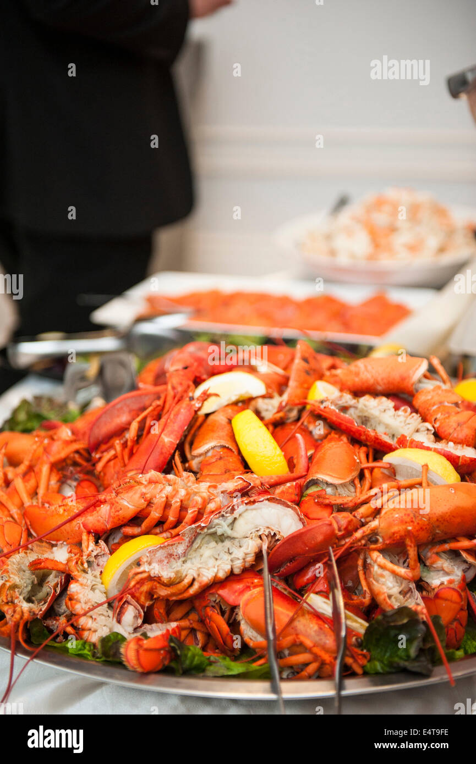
Q1. Measure longest side of the lemon wedge @ x=415, y=462. Answer in cm. Reply in plain English.
A1. Measured end to end, the lemon wedge @ x=415, y=462 is approximately 6.6 cm.

Q2. How far off is the lobster antenna @ x=438, y=646 from whoever took this picture? Answer in cm. Reply in plain English.
A2. Along the camera's viewing axis, the lobster antenna @ x=438, y=646 is 60.7 cm out.

